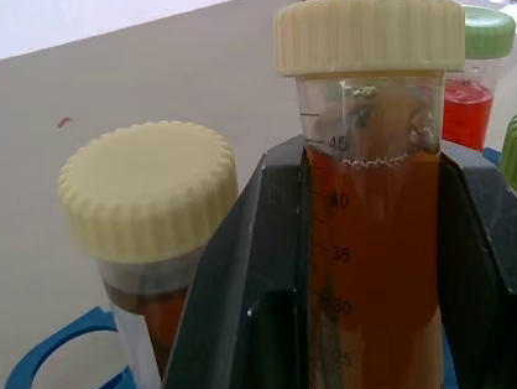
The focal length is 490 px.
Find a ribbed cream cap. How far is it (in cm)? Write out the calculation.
Pixel: (149, 191)
Endpoints: (65, 212), (235, 172)
Size in pixels = √((235 - 65)² + (212 - 172)²) = 175 px
Actual size ≈ 3.7 cm
Depth = focal length · actual size / size in pixels = 490 · 3.7 / 175 = 10.4 cm
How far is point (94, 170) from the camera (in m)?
0.11
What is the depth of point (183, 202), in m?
0.10
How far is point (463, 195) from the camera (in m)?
0.08
